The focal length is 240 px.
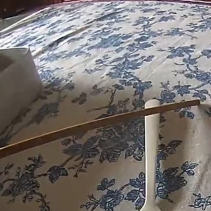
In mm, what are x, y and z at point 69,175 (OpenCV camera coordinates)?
(-28, 50, 173)

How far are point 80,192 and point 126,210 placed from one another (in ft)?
0.118

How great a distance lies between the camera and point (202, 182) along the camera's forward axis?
0.143 metres

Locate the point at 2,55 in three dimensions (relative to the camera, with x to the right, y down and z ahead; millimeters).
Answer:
(-142, -74, 308)

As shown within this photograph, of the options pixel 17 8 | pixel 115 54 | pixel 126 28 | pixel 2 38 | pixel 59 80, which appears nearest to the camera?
pixel 59 80

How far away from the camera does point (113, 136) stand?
19.6cm

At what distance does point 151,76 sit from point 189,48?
91 mm

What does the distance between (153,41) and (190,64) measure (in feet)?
0.296

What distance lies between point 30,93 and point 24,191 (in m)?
0.127

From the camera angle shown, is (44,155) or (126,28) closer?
(44,155)

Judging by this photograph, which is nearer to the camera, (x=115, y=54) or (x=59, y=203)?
(x=59, y=203)

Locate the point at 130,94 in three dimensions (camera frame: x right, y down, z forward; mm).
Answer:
(24, -11, 242)

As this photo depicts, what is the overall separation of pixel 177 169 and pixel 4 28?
0.777 m

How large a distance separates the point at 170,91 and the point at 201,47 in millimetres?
122

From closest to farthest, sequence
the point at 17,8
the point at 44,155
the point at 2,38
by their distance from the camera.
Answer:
1. the point at 44,155
2. the point at 2,38
3. the point at 17,8

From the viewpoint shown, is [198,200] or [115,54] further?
[115,54]

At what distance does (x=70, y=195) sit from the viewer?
0.158m

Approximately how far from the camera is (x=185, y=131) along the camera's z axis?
18.5cm

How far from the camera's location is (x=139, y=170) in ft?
0.532

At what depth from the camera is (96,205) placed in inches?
5.77

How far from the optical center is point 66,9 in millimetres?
672

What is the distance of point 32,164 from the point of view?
0.191m

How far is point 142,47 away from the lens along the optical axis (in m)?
0.333
